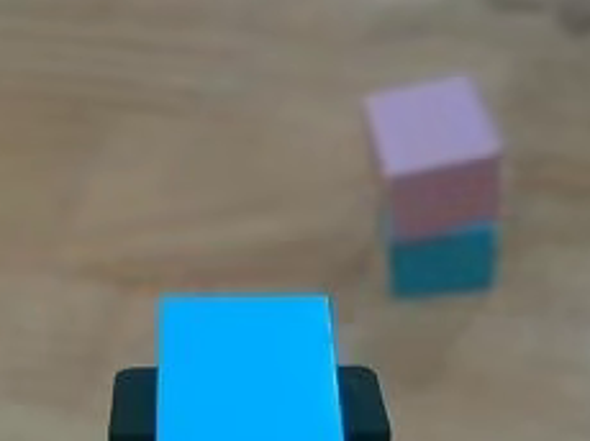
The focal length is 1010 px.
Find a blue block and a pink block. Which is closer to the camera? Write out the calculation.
Blue block: at (250, 414), depth ≈ 16.1 cm
Pink block: at (437, 142), depth ≈ 26.3 cm
Depths: 16.1 < 26.3
Closer to the camera: blue block
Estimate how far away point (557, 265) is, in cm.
29.9
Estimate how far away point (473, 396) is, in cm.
27.7
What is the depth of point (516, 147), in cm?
33.2
